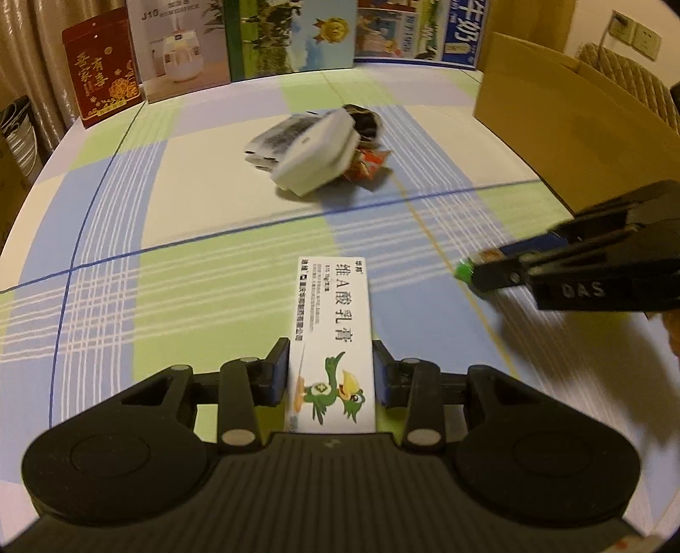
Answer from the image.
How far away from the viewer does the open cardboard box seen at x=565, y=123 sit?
22.8 cm
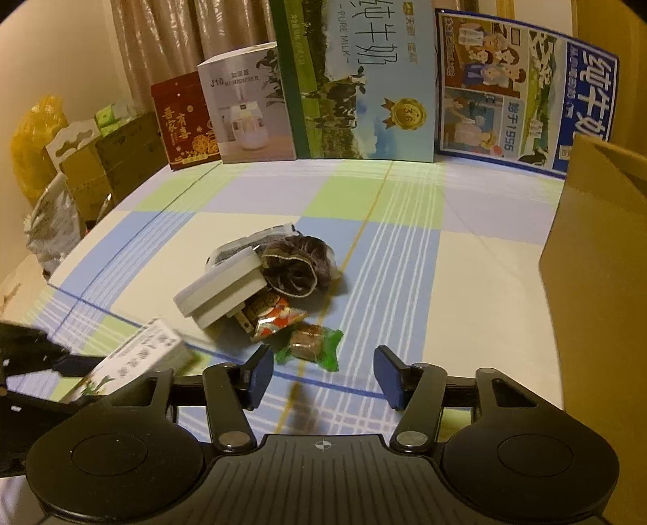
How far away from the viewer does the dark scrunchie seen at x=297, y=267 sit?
20.4 cm
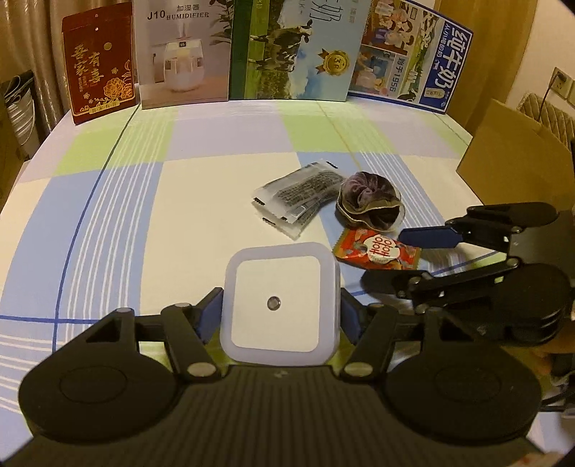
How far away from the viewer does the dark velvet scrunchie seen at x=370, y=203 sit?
20.9 cm
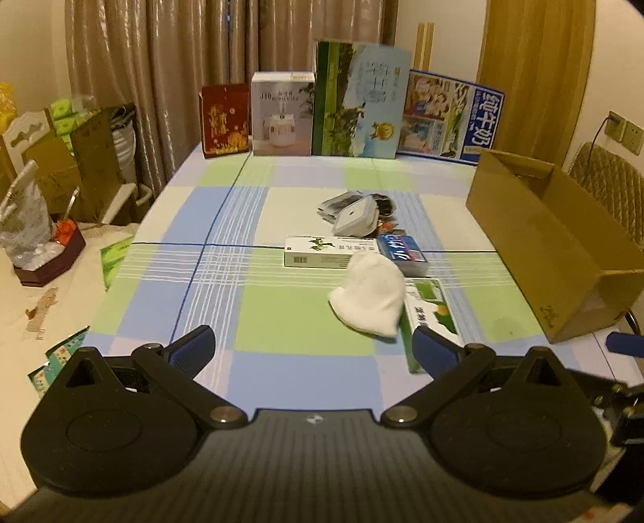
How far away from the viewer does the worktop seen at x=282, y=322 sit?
32.9 cm
